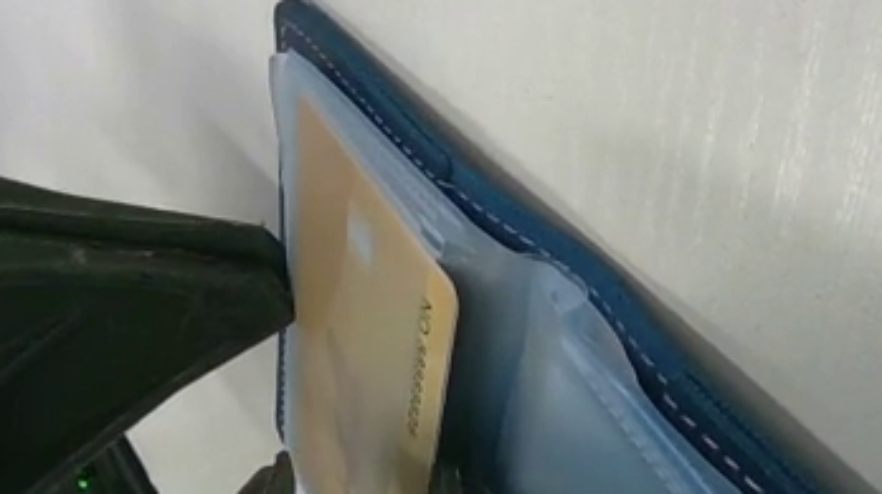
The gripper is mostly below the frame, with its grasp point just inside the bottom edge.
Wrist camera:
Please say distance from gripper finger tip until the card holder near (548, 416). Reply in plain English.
Distance is 3.9 centimeters.

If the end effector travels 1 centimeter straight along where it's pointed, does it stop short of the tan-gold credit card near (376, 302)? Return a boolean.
True

